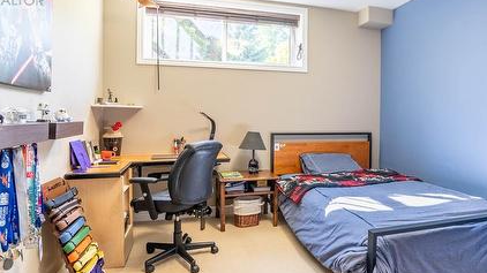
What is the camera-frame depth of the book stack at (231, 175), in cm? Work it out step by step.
Edge pixels: (220, 174), (242, 175)
Real size across the line of sight ≈ 24.6 cm
Size in the image = √((242 - 220)² + (175 - 174)²) = 22 px
Focal length ≈ 310 px
Depth = focal length · real size / size in the image = 310 · 24.6 / 22 = 346.6 cm
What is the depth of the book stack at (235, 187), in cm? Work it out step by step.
Edge pixels: (225, 188), (244, 186)
Real size across the line of sight ≈ 21.4 cm
Size in the image = √((244 - 225)² + (188 - 186)²) = 19 px
Depth = focal length · real size / size in the image = 310 · 21.4 / 19 = 349.2 cm
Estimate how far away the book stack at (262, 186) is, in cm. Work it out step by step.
Edge pixels: (252, 187), (271, 186)
Real size across the line of sight ≈ 21.0 cm
Size in the image = √((271 - 252)² + (187 - 186)²) = 19 px
Depth = focal length · real size / size in the image = 310 · 21.0 / 19 = 342.6 cm
